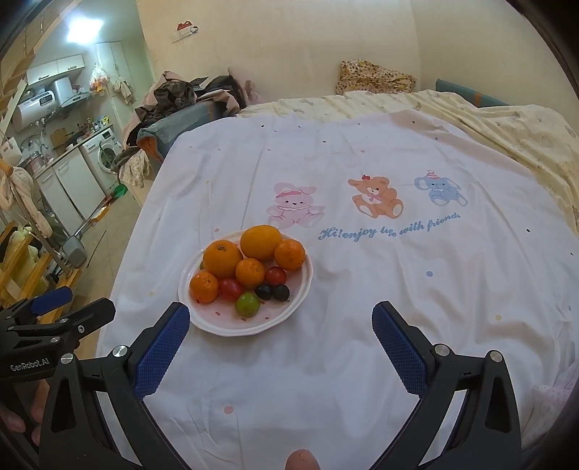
Tell me how far into the scene the plate sits, measured from the camera. Roughly is fine. Write 'unknown' for anything that's not in the picture.
28 centimeters.
